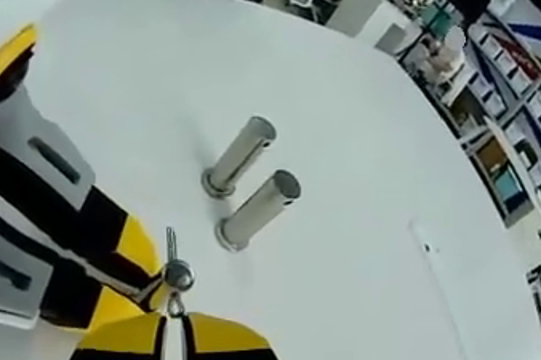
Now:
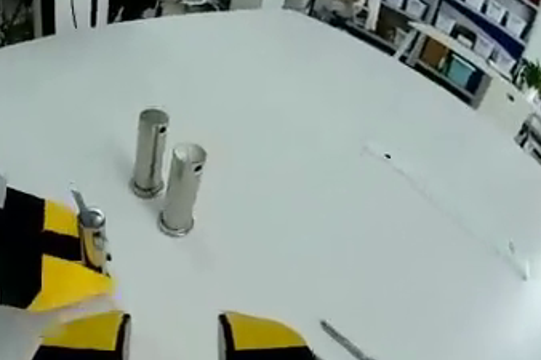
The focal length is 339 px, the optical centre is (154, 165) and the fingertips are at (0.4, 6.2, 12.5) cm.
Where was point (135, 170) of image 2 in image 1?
[215, 166]
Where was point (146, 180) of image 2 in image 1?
[223, 180]
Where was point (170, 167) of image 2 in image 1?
[259, 186]
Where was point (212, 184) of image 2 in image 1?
[286, 218]
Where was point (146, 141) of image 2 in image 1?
[242, 146]
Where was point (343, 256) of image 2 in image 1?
[357, 331]
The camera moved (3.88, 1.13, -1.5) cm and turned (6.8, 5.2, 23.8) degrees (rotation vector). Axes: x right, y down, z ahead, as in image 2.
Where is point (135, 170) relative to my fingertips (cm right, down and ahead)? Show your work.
In image 1: (215, 166)
Lens distortion: small
Without the rotation = (215, 166) rotated by (-6.8, -5.2, -23.8) degrees = (188, 187)
Parallax in x = 188 - 135 = 53 px
Pixels from centre = 188 - 154 = 34 px
Depth = (focal length × move right - pixels from centre × move ahead) / parallax = (339 × 3.88 - 34 × (-1.5)) / 53 = (1315.32 - (-51)) / 53 = 1366.32 / 53 = 25.8 cm
Right of the camera = (x - centre x) × depth / focal length = (135 - 154) × 25.8 / 339 = -1.4 cm
Down from the camera = (y - centre y) × depth / focal length = (170 - 165) × 25.8 / 339 = 0.4 cm
Offset = (right, down, depth) - fingertips = (-1.4, 0.4, 25.8) - (0.4, 6.2, 12.5) = (-1.8, -5.8, 13.3) cm
Would closing now pinch that exact spot? no
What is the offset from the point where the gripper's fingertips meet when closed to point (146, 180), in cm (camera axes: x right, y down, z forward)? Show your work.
In image 1: (223, 180)
Lens distortion: small
Without the rotation = (223, 180) rotated by (-6.8, -5.2, -23.8) degrees = (201, 196)
Parallax in x = 201 - 146 = 55 px
Pixels from centre = 201 - 154 = 47 px
Depth = (focal length × move right - pixels from centre × move ahead) / parallax = (339 × 3.88 - 47 × (-1.5)) / 55 = (1315.32 - (-70.5)) / 55 = 1385.82 / 55 = 25.2 cm
Right of the camera = (x - centre x) × depth / focal length = (146 - 154) × 25.2 / 339 = -0.6 cm
Down from the camera = (y - centre y) × depth / focal length = (180 - 165) × 25.2 / 339 = 1.1 cm
Offset = (right, down, depth) - fingertips = (-0.6, 1.1, 25.2) - (0.4, 6.2, 12.5) = (-1.0, -5.1, 12.7) cm
Would closing now pinch that exact spot? no
